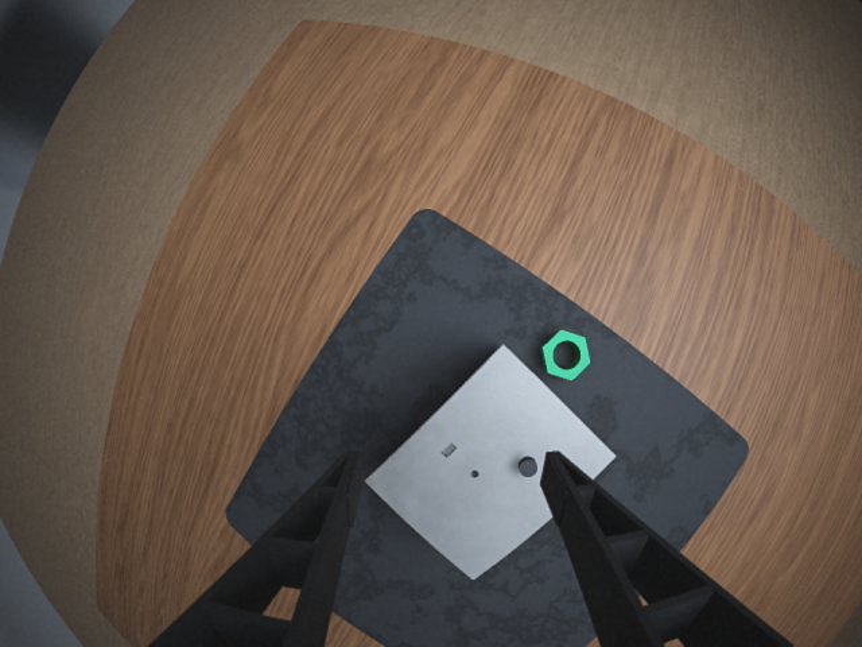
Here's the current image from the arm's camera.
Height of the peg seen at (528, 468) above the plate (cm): 0.7 centimetres
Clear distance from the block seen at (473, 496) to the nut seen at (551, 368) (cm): 0.9 centimetres
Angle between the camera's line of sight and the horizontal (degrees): 80 deg
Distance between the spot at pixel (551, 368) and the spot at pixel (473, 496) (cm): 10.6 centimetres
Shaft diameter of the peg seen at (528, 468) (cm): 1.0 centimetres
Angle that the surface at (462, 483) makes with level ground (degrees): 0 deg
